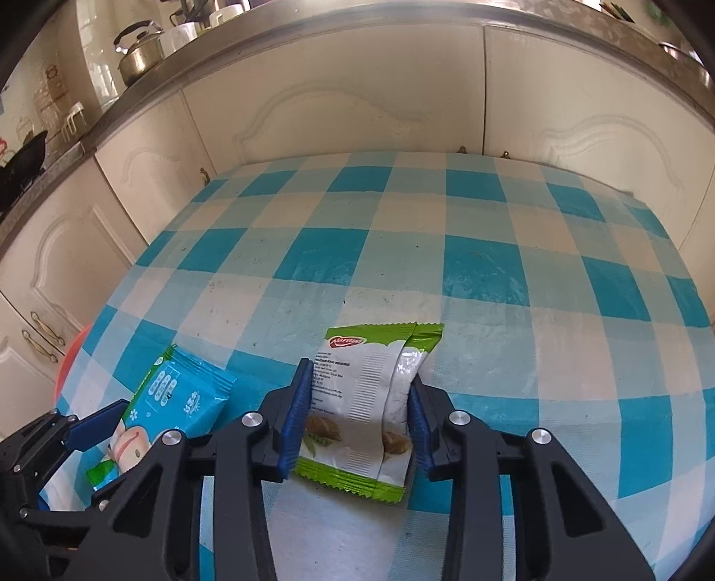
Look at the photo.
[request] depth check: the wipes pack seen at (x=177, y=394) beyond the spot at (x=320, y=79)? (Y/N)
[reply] N.
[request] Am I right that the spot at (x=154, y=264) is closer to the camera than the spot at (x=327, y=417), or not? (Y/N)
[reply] N.
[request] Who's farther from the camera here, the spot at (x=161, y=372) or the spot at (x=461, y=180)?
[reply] spot at (x=461, y=180)
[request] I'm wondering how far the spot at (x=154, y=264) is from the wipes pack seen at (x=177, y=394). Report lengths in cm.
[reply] 17.7
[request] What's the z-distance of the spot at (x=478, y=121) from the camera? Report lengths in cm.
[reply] 24.3
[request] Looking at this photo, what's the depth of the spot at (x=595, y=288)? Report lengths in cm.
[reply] 13.8
